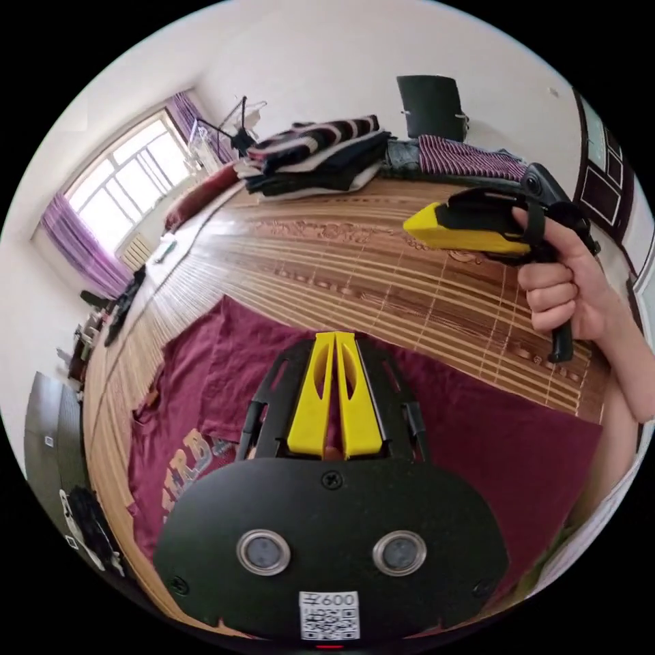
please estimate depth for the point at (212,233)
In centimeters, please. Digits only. 55.5
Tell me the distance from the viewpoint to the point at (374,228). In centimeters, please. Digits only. 29.1
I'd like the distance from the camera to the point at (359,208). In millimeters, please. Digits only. 327
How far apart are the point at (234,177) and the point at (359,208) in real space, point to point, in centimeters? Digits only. 127.5
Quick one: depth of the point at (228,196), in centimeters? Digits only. 67.1
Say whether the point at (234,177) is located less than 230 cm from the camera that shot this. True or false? true
